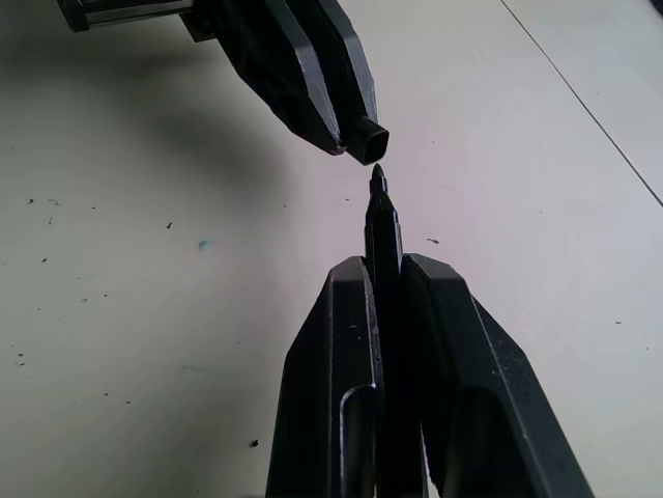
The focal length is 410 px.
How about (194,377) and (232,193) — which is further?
(232,193)

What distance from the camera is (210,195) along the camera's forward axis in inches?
5.76

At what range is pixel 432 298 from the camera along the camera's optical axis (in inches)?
2.78

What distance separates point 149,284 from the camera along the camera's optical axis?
127 millimetres

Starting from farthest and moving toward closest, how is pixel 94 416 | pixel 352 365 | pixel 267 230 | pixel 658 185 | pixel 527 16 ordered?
1. pixel 527 16
2. pixel 658 185
3. pixel 267 230
4. pixel 94 416
5. pixel 352 365

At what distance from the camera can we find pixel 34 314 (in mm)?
117

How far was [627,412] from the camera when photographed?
13.1 cm

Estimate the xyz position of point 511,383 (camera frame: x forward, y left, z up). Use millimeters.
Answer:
(60, -27, -20)

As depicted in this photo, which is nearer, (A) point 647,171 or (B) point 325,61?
(B) point 325,61

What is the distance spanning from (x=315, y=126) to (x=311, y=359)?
0.082 metres

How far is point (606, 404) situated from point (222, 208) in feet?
0.472

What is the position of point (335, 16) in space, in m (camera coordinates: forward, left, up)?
(0.130, -0.003, 0.075)

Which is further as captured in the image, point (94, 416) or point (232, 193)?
point (232, 193)

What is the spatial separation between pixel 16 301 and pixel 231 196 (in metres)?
0.072

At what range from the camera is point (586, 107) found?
22.4 centimetres

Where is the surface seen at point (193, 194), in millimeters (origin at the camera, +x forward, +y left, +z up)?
(145, 47, 19)

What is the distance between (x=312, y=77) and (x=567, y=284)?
12.0 centimetres

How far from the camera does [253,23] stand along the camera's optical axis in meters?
0.123

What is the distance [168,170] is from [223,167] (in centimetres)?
2.0

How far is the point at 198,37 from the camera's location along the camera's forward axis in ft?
0.512

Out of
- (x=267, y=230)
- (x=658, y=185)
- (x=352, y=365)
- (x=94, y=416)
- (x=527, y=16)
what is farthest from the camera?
(x=527, y=16)

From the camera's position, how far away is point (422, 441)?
0.071 metres

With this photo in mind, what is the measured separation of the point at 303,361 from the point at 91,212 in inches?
4.24
